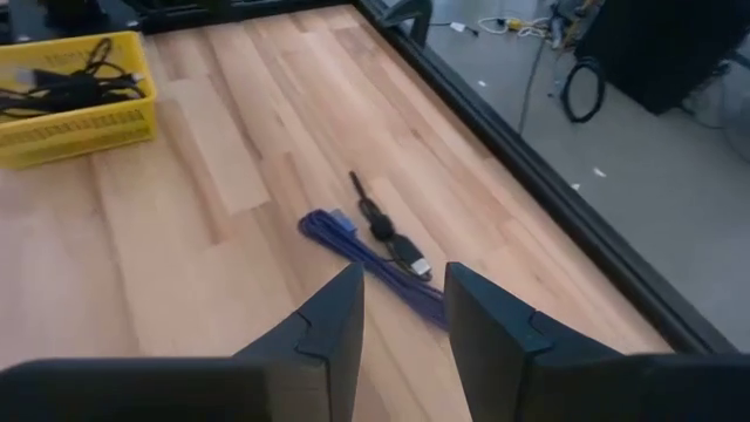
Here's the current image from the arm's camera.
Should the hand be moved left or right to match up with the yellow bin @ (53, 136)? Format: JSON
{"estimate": "left"}
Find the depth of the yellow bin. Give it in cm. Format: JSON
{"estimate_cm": 33.1}
